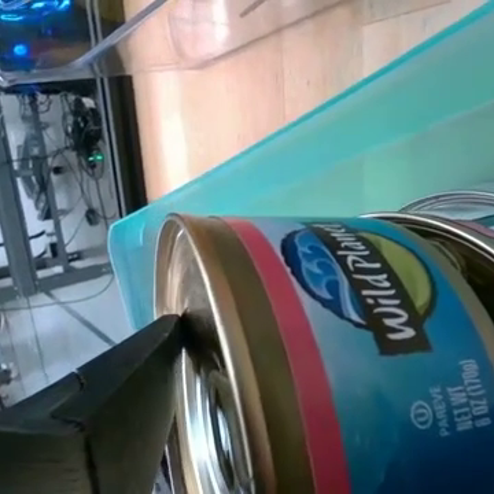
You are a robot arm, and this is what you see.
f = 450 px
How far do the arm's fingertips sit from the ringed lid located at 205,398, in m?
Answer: about 0.028 metres
